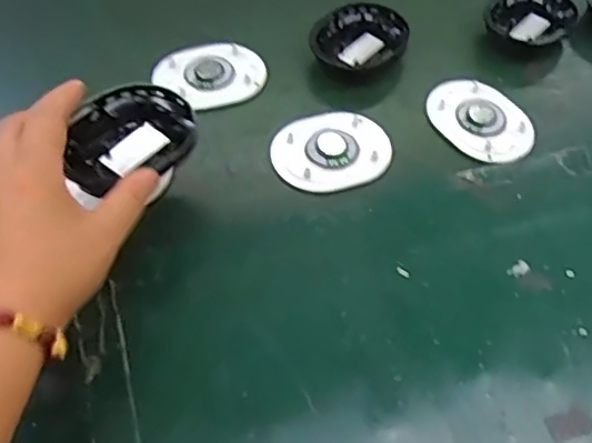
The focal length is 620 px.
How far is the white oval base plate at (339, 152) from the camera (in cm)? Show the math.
Edges: (272, 166), (389, 138)
True span ~ 9.2 cm
Span in pixels = sqrt((389 - 272)**2 + (166 - 138)**2) = 120 px
Depth = focal length * true span / span in pixels = 620 * 9.2 / 120 = 47.5 cm
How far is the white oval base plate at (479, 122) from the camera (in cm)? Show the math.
Edges: (437, 85), (523, 157)
True span ~ 9.1 cm
Span in pixels = sqrt((523 - 437)**2 + (157 - 85)**2) = 112 px
Depth = focal length * true span / span in pixels = 620 * 9.1 / 112 = 50.4 cm
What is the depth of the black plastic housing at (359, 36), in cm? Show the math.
Edges: (309, 37), (408, 36)
True span ~ 8.5 cm
Span in pixels = sqrt((408 - 309)**2 + (37 - 36)**2) = 99 px
Depth = focal length * true span / span in pixels = 620 * 8.5 / 99 = 53.2 cm
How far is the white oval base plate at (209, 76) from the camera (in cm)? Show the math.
Edges: (153, 84), (264, 62)
True span ~ 9.4 cm
Span in pixels = sqrt((264 - 153)**2 + (84 - 62)**2) = 113 px
Depth = focal length * true span / span in pixels = 620 * 9.4 / 113 = 51.6 cm
